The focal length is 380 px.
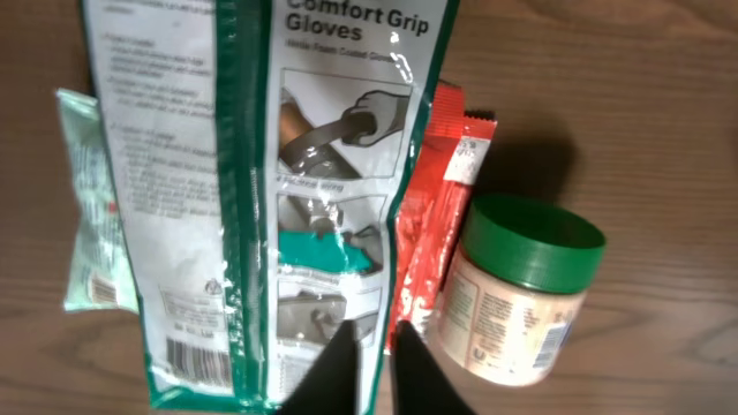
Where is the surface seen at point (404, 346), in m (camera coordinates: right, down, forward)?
(0.007, 0.029, 0.077)

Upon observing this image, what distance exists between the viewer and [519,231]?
171 millimetres

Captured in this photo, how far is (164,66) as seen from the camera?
137 millimetres

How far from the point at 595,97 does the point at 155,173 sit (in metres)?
0.22

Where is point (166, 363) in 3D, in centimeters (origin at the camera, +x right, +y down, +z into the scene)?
(-11.6, 8.8, 21.0)

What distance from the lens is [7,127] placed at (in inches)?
7.20

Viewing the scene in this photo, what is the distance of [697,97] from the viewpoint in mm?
202

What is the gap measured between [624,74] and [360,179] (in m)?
0.15

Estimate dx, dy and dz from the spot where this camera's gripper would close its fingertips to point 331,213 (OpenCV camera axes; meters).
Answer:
(-0.016, -0.031, 0.066)

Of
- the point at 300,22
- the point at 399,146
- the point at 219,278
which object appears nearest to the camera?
the point at 300,22

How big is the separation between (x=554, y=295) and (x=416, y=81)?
0.11 metres

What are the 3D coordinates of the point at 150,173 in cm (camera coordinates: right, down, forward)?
(-9.3, -1.4, 15.6)

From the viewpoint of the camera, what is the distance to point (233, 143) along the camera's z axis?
0.480 ft

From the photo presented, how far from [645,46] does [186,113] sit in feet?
0.72

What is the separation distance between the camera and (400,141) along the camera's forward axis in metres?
0.15

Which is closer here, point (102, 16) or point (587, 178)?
point (102, 16)

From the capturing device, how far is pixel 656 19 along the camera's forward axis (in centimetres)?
18.3

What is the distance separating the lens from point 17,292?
0.22m

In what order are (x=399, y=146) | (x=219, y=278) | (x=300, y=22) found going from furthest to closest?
1. (x=219, y=278)
2. (x=399, y=146)
3. (x=300, y=22)

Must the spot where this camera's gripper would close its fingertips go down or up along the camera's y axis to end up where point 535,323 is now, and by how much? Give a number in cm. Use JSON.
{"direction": "down", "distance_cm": 2.0}

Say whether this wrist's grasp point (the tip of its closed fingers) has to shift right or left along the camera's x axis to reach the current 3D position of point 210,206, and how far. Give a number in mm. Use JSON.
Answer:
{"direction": "left", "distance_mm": 68}

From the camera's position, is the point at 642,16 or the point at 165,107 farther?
the point at 642,16

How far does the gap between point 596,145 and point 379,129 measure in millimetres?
137

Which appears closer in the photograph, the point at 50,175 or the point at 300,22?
the point at 300,22

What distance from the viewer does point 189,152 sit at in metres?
0.15

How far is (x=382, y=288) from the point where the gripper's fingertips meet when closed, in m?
0.09
